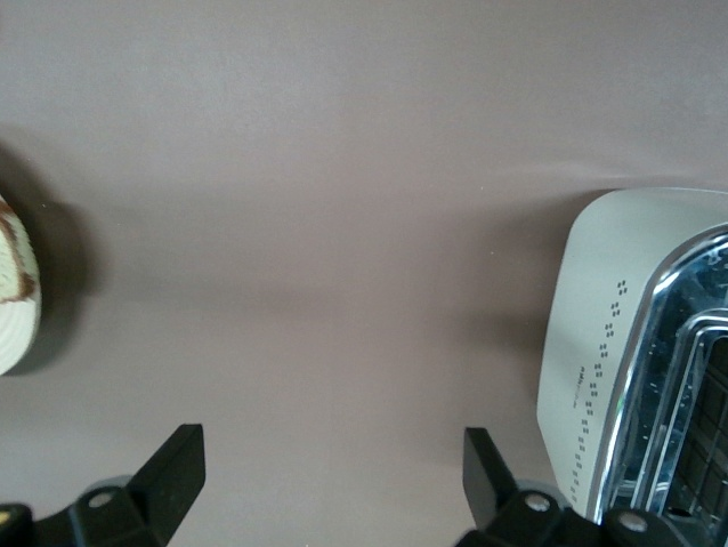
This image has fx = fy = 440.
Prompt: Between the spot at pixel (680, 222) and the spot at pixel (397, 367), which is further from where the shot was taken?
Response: the spot at pixel (397, 367)

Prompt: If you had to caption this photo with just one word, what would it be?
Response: Toaster

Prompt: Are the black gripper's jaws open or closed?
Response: The jaws are open, with a wide gap between them.

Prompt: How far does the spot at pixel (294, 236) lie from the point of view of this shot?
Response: 425 millimetres

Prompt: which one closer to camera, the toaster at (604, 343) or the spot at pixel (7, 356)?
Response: the toaster at (604, 343)

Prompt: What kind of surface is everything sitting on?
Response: Everything is on a plain, smooth, greyish surface.

